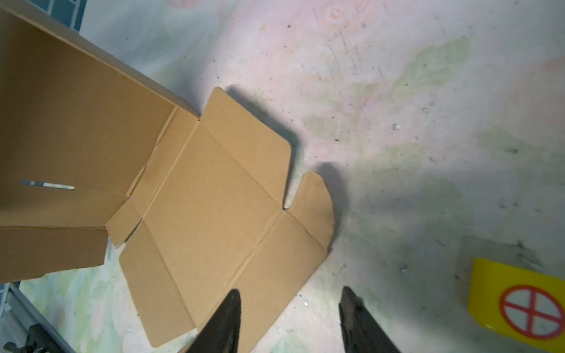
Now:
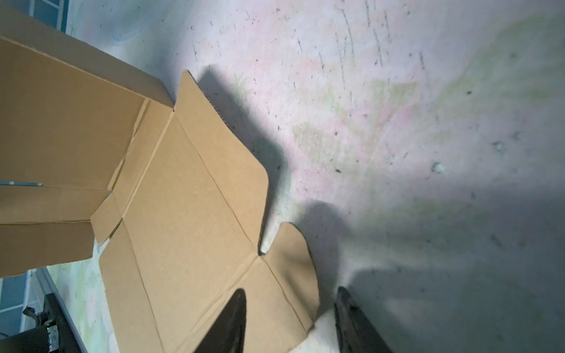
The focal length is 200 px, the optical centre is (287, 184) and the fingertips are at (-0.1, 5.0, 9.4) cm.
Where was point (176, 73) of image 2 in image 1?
[201, 92]
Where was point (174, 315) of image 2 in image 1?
[204, 285]
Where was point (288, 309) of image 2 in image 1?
[310, 240]
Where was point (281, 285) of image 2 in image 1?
[303, 225]
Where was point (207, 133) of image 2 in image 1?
[236, 128]
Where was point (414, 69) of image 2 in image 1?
[376, 75]
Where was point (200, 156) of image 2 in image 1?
[227, 149]
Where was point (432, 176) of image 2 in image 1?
[393, 132]
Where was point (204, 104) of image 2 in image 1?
[233, 106]
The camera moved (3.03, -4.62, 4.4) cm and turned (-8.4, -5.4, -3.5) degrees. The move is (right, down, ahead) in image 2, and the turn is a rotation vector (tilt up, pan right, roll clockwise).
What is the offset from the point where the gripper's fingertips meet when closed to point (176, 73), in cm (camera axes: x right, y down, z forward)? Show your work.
Match in image 1: (201, 92)
Lens distortion: small
With the camera's turn undone = (201, 92) rotated by (8.4, 5.4, 3.5) degrees = (223, 53)
Shift in x = 223 - 176 = 47 px
Pixels from centre = 223 - 287 = -64 px
Depth = (focal length × move right - pixels from centre × move ahead) / shift = (200 × 3.03 - (-64) × 4.4) / 47 = (606 - (-281.6)) / 47 = 887.6 / 47 = 18.9 cm
Right of the camera ≈ -10.6 cm
Down from the camera ≈ -9.9 cm
From the fingertips = (right, down, depth) - fingertips = (-10.6, -9.9, 18.9) - (-0.1, 5.0, 9.4) = (-10.5, -14.9, 9.5) cm
Between the fingers? no
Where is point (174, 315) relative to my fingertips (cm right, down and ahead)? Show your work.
Match in image 1: (204, 285)
Lens distortion: small
With the camera's turn undone = (204, 285) rotated by (8.4, 5.4, 3.5) degrees = (225, 244)
Shift in y = 244 - 315 = -71 px
Pixels from centre = 244 - 184 = 60 px
Depth = (focal length × move down - pixels from centre × move ahead) / shift = (200 × (-4.62) - 60 × 4.4) / (-71) = (-924 - 264) / (-71) = -1188 / (-71) = 16.7 cm
Right of the camera ≈ -9.5 cm
Down from the camera ≈ 10.2 cm
From the fingertips = (right, down, depth) - fingertips = (-9.5, 10.2, 16.7) - (-0.1, 5.0, 9.4) = (-9.4, 5.2, 7.3) cm
Between the fingers? no
